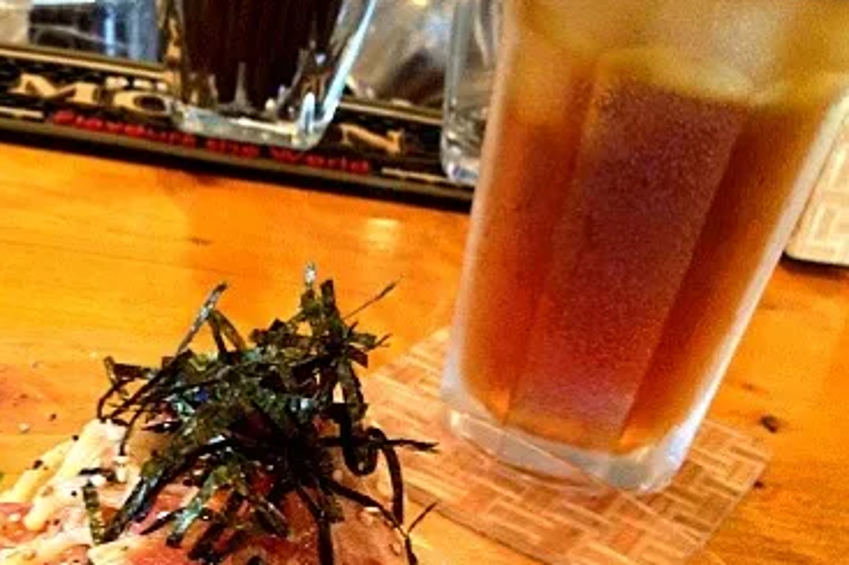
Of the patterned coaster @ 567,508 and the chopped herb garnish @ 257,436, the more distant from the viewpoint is the patterned coaster.
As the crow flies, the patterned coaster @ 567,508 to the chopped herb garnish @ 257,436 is 14.0 cm.
